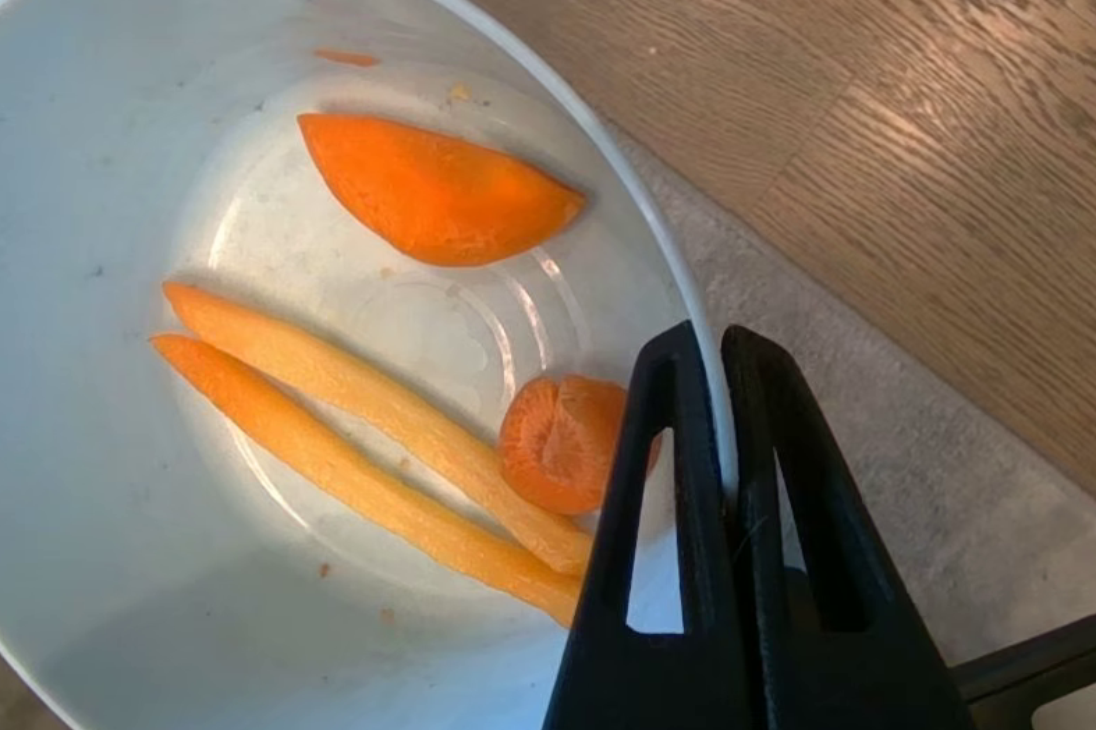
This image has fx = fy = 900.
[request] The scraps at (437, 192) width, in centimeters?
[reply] 2.0 cm
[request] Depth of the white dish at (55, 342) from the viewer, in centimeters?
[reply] 14.3 cm
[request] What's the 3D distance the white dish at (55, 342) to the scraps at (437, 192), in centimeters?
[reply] 6.7 cm
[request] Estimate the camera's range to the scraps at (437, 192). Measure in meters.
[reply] 0.138 m
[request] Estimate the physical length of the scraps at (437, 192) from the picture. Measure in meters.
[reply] 0.040 m
